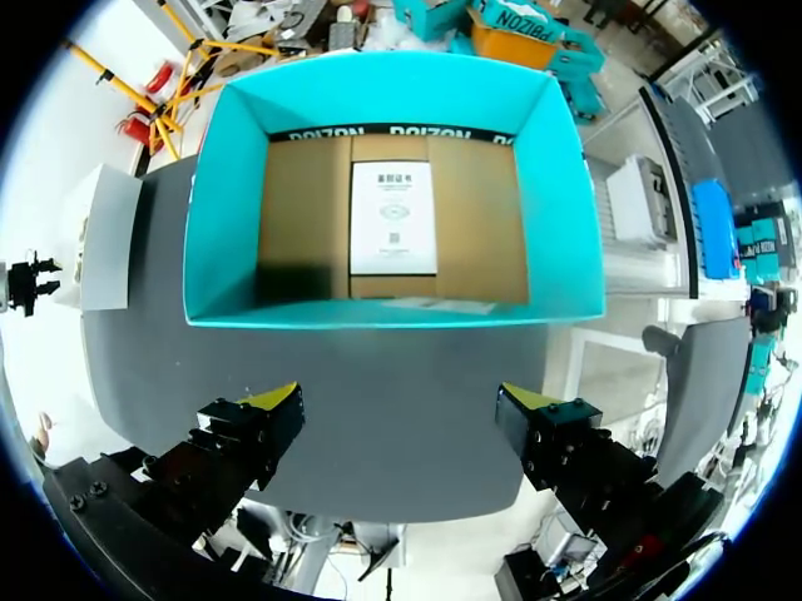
<question>Compared to 2.6 inches, is the white card seen at (392, 219) wider? Return JSON.</question>
<answer>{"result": true}</answer>
